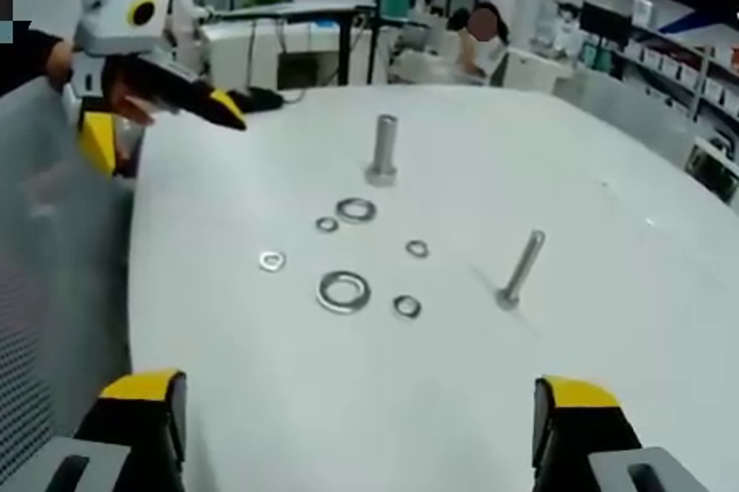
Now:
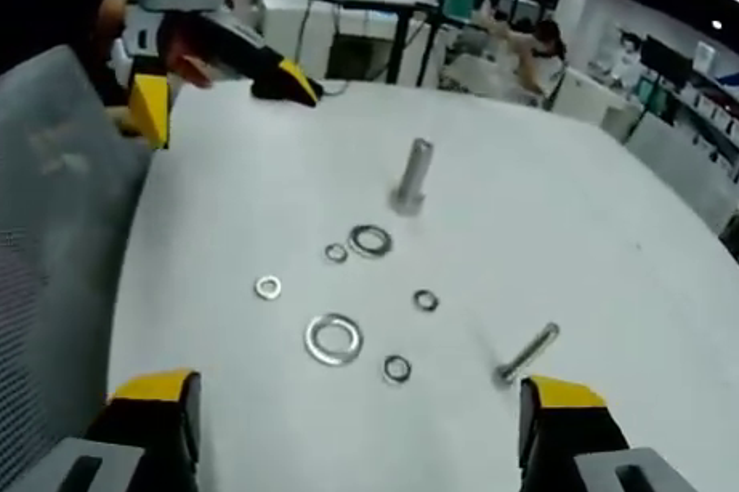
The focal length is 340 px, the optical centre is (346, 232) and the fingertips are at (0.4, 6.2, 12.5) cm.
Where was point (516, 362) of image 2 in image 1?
[514, 281]
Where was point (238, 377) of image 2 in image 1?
[260, 338]
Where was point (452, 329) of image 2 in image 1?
[448, 267]
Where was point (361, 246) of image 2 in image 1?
[348, 215]
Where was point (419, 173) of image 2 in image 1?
[388, 148]
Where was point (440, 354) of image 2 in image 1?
[442, 290]
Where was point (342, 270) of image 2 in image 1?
[335, 236]
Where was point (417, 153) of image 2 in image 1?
[383, 129]
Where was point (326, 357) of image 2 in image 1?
[338, 307]
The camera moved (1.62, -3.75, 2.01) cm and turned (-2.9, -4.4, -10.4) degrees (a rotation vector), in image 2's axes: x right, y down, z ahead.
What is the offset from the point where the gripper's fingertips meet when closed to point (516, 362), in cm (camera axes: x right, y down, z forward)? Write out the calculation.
Same point in image 1: (514, 281)
Lens distortion: too large to triangulate
Depth: about 17.9 cm
Right of the camera: about 10.5 cm
Down from the camera: about 8.0 cm
Offset = (right, down, depth) - fingertips = (10.5, 8.0, 17.9) - (0.4, 6.2, 12.5) = (10.1, 1.8, 5.4) cm
Between the fingers? no
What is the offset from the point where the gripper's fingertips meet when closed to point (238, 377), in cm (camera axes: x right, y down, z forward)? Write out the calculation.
Same point in image 1: (260, 338)
Lens distortion: too large to triangulate
Depth: about 17.2 cm
Right of the camera: about -6.1 cm
Down from the camera: about 8.1 cm
Offset = (right, down, depth) - fingertips = (-6.1, 8.1, 17.2) - (0.4, 6.2, 12.5) = (-6.5, 1.9, 4.7) cm
Between the fingers? no
